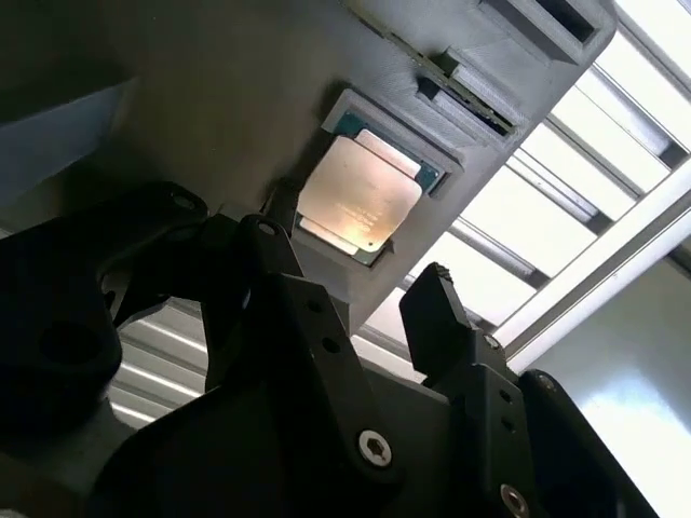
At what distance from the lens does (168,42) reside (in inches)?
6.09

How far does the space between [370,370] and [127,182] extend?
0.489ft

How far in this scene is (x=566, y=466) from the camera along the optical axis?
93 millimetres

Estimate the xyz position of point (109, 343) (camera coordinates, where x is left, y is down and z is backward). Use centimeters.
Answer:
(3.5, 1.3, -6.3)

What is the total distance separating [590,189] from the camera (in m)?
0.197

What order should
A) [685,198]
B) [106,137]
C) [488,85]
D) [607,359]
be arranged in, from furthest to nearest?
1. [607,359]
2. [685,198]
3. [106,137]
4. [488,85]

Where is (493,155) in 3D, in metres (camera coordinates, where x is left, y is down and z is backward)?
(-0.062, -0.043, -0.178)

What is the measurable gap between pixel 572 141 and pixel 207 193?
0.527 feet

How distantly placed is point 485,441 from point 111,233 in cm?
8.0

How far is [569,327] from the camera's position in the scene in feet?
0.774

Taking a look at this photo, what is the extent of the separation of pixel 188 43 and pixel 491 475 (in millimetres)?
164

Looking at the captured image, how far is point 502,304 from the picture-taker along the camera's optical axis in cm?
23.1

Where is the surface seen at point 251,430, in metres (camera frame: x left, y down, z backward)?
(0.015, 0.027, -0.066)

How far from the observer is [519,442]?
80 millimetres

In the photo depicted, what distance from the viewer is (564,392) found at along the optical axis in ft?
0.356

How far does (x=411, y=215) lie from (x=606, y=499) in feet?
0.420

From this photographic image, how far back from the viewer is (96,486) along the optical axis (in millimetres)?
53

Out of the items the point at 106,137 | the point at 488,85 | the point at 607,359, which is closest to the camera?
the point at 488,85

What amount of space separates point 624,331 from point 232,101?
1.023ft

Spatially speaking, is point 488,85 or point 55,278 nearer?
point 55,278

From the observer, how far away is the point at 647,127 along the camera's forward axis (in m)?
0.181

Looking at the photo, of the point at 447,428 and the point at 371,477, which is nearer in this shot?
the point at 371,477
